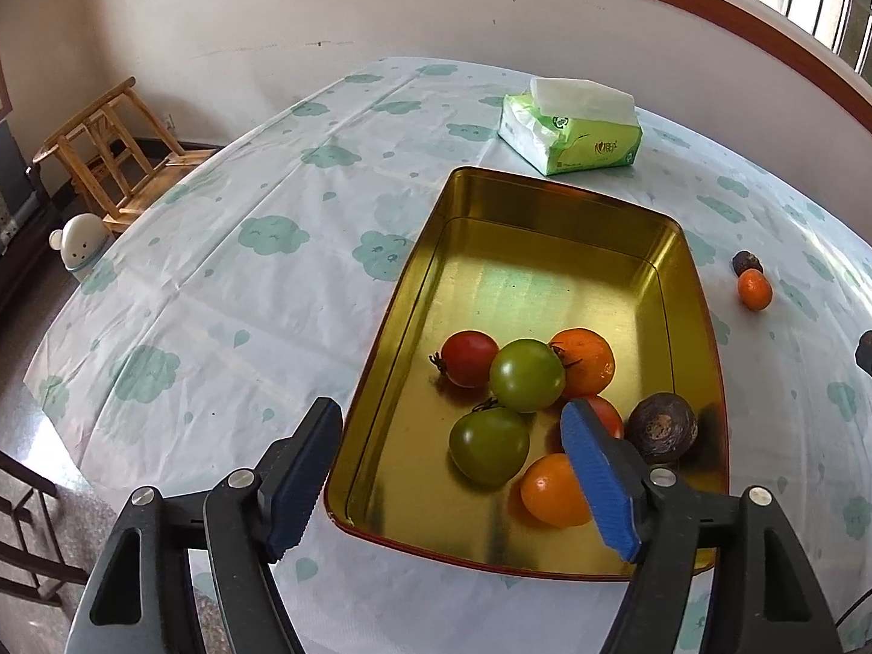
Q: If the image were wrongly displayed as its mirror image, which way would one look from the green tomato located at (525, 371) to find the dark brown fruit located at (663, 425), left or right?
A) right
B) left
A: B
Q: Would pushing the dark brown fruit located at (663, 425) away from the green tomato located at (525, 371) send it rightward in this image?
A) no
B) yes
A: B
